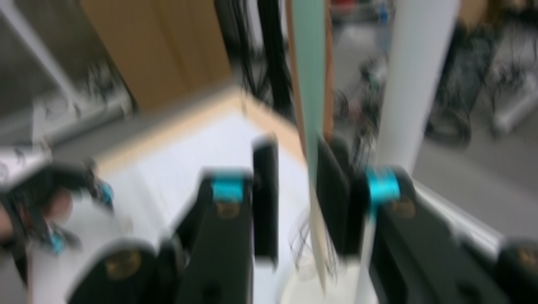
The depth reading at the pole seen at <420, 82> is 0.10 metres.
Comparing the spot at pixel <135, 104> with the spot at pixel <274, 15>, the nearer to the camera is the spot at pixel <274, 15>.
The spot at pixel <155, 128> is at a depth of 1.85 metres.
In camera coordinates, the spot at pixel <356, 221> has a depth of 0.08 metres.
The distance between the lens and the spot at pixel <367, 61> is 2.06 metres.
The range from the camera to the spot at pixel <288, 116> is 1.69 metres.
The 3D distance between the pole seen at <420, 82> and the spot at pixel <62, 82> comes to 2.39 metres.
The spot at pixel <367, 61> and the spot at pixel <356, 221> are 2.22 metres apart.
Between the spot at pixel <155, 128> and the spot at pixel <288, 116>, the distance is 0.90 metres.
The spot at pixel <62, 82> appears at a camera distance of 1.91 metres.
